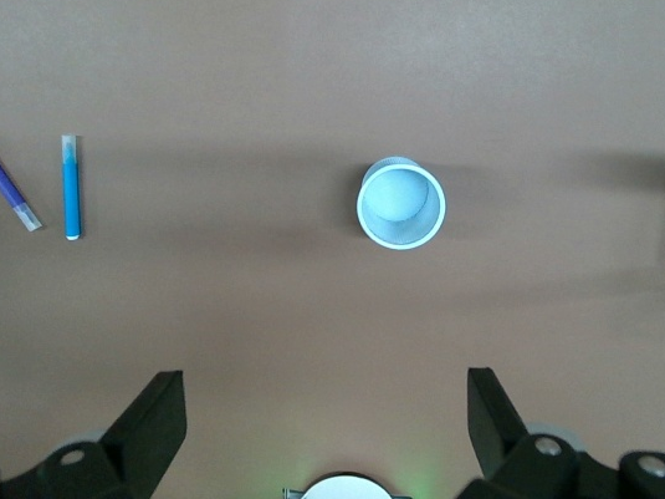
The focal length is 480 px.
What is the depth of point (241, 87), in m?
0.562
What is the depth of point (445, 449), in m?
0.669
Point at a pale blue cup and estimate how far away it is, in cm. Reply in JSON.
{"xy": [399, 204], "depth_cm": 58.1}
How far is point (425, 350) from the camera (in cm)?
63.4
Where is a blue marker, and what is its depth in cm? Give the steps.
Location: (71, 188)
Edge pixels: (68, 134), (73, 239)
Apparent size = sqrt((73 - 68)^2 + (239 - 134)^2) = 105 px
Actual size ≈ 13.0 cm
Depth = focal length * actual size / apparent size = 480 * 13.0 / 105 = 59.4 cm
